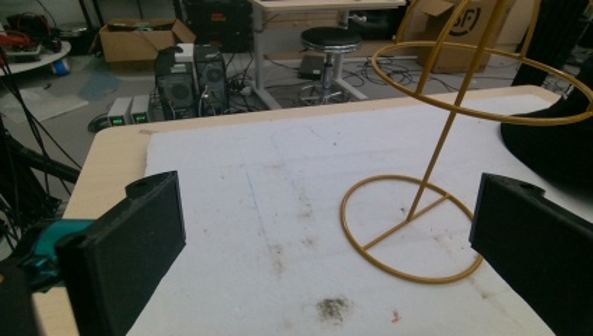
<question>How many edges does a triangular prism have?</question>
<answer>Nine edges.</answer>
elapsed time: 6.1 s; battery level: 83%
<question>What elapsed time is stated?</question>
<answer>6.1 s</answer>
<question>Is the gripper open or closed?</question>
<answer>The gripper is open.</answer>
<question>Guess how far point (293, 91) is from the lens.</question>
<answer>2153 mm.</answer>
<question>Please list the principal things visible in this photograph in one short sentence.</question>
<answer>The photograph shows a gold wire stand on a white-covered table, two black gripper fingers, a round stool, cardboard boxes, and various cables and equipment.</answer>
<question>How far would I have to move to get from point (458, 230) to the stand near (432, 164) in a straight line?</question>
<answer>102 mm.</answer>
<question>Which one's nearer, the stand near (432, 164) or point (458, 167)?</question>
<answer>The stand near (432, 164).</answer>
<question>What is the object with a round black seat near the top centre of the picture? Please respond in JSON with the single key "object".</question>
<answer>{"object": "stool"}</answer>
